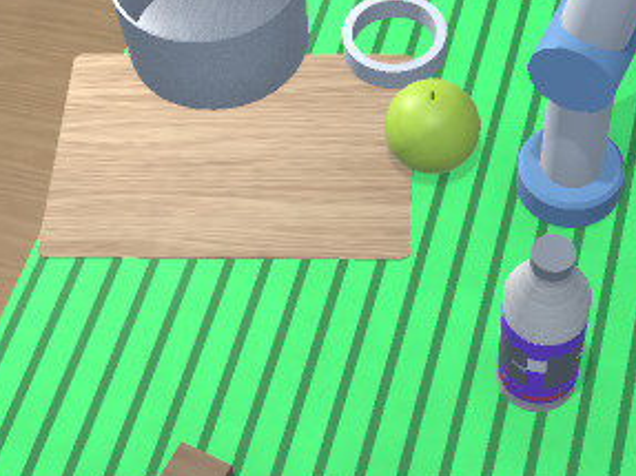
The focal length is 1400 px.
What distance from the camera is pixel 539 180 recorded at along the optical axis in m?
1.137

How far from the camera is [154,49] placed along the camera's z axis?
46.71 inches

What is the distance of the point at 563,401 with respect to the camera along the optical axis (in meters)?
1.064

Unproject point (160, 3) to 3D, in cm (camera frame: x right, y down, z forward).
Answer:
(-14.7, -22.0, 130.8)

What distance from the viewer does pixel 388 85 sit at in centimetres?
123.6

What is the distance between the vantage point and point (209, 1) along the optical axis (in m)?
1.305

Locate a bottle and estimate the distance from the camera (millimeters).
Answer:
[544,326], 957 millimeters

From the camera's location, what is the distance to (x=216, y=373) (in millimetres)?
1102

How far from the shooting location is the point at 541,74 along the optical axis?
1.013 meters

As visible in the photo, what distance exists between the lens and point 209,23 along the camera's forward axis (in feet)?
4.234
